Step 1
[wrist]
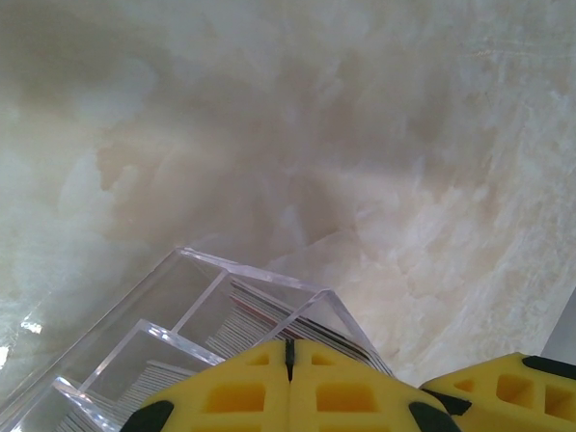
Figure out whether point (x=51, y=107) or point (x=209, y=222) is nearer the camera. point (x=51, y=107)
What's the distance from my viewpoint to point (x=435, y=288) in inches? 10.8
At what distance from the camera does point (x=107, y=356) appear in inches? 5.5
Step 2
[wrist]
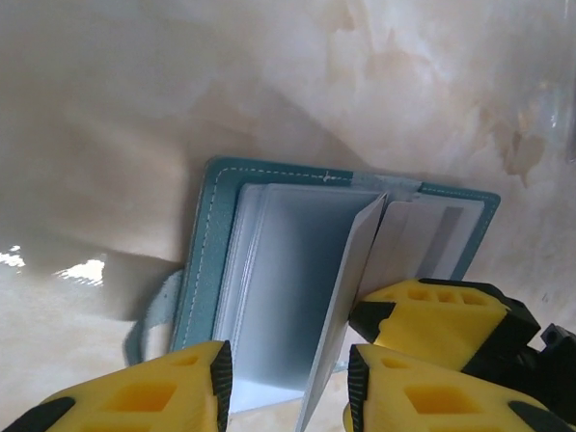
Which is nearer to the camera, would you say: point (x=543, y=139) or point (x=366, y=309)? point (x=366, y=309)
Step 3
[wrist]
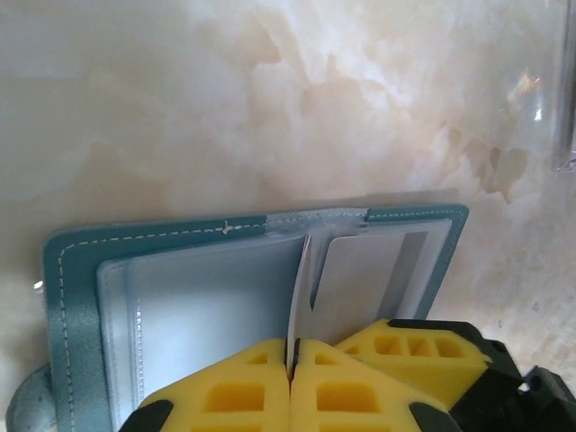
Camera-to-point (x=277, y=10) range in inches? 3.9
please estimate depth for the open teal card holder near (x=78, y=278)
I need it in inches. 3.7
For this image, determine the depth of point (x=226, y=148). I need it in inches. 4.2
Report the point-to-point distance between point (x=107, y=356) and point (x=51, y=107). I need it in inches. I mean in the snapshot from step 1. 3.5
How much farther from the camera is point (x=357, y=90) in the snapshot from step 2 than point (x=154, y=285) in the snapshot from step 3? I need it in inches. 1.2
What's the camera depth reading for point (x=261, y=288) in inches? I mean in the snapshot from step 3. 5.1
